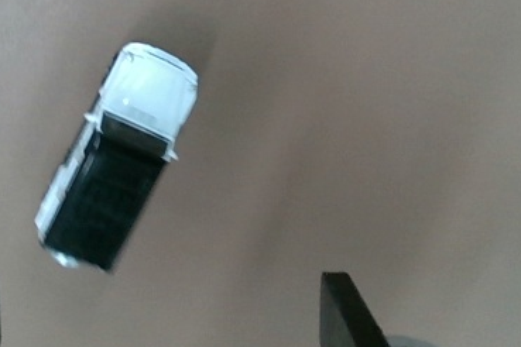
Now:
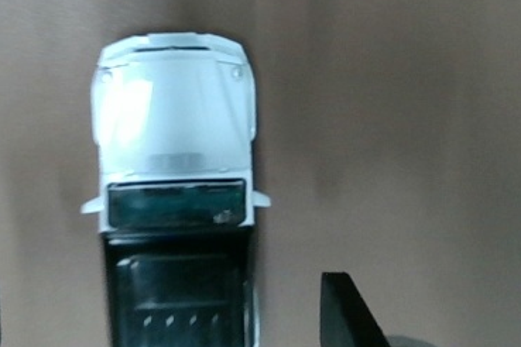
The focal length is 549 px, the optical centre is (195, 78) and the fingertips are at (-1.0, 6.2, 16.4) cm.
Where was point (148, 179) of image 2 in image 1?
[124, 117]
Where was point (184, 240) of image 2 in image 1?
[131, 153]
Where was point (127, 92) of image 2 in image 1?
[135, 70]
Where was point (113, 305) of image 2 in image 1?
[78, 171]
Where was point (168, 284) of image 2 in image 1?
[115, 170]
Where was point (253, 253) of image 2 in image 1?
[159, 178]
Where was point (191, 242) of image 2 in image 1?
[135, 153]
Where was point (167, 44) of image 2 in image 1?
[164, 57]
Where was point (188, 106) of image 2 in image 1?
[161, 92]
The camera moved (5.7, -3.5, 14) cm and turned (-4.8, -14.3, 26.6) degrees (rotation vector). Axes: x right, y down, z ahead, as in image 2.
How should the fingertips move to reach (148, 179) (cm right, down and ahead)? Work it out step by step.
In image 1: (124, 117)
Lens distortion: small
With the camera's turn undone = (124, 117) rotated by (4.8, 14.3, -26.6) degrees = (271, 69)
Parallax in x = 271 − 148 = 123 px
Pixels from centre = 271 − 195 = 76 px
Depth = (focal length × move right − pixels from centre × move ahead) ÷ parallax = (549 × 5.7 − 76 × 14) ÷ 123 = (3129.3 − 1064) ÷ 123 = 2065.3 ÷ 123 = 16.8 cm
Right of the camera = (x − centre x) × depth ÷ focal length = (148 − 195) × 16.8 ÷ 549 = -1.4 cm
Down from the camera = (y − centre y) × depth ÷ focal length = (179 − 78) × 16.8 ÷ 549 = 3.1 cm
From the fingertips = (right, down, depth) − fingertips = (-1.4, 3.1, 16.8) − (-1.0, 6.2, 16.4) = (-0.4, -3.1, 0.4) cm
Would the fingertips close on that exact spot? no
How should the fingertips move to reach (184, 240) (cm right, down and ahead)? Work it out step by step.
In image 1: (131, 153)
Lens distortion: small
With the camera's turn undone = (131, 153) rotated by (4.8, 14.3, -26.6) degrees = (294, 98)
Parallax in y = 98 − 240 = -142 px
Pixels from centre = 98 − 78 = 20 px
Depth = (focal length × move down − pixels from centre × move ahead) ÷ parallax = (549 × (-3.5) − 20 × 14) ÷ (-142) = (-1921.5 − 280) ÷ (-142) = -2201.5 ÷ (-142) = 15.5 cm
Right of the camera = (x − centre x) × depth ÷ focal length = (184 − 195) × 15.5 ÷ 549 = -0.3 cm
Down from the camera = (y − centre y) × depth ÷ focal length = (240 − 78) × 15.5 ÷ 549 = 4.6 cm
From the fingertips = (right, down, depth) − fingertips = (-0.3, 4.6, 15.5) − (-1.0, 6.2, 16.4) = (0.7, -1.6, -0.9) cm
Would the fingertips close on that exact spot? maybe
